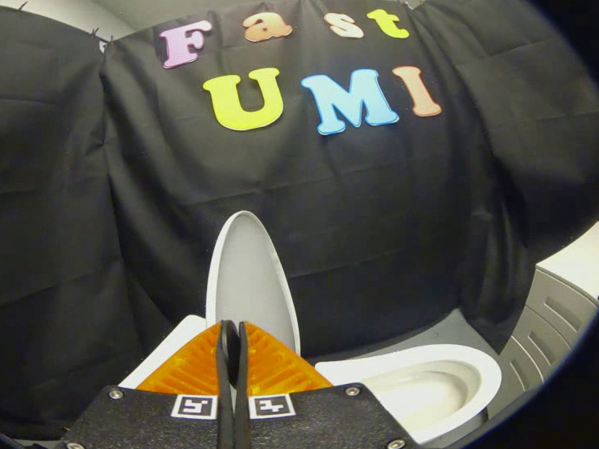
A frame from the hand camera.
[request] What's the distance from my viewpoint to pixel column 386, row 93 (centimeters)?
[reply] 100.2 cm
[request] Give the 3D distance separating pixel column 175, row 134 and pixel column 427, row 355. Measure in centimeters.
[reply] 117.3 cm
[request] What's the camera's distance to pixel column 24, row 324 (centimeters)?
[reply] 39.8 cm
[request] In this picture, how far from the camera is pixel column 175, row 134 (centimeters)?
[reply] 91.2 cm
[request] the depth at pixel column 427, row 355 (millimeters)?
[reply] 506 mm
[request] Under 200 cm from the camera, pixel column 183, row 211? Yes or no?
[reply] yes
